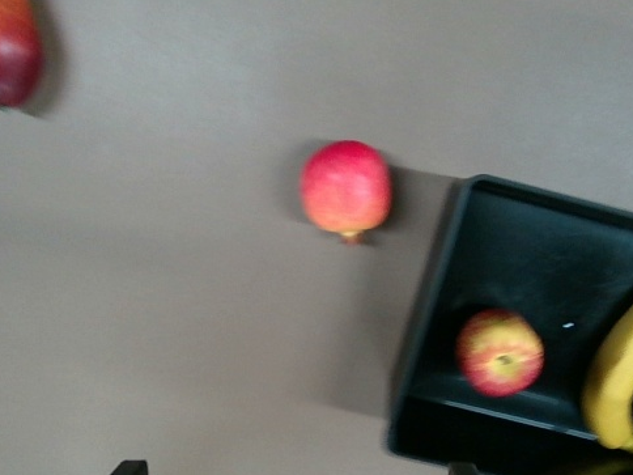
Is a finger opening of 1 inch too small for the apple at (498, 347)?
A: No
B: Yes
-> B
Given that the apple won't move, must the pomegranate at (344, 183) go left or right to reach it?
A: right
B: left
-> A
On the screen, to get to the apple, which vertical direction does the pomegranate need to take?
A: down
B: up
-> A
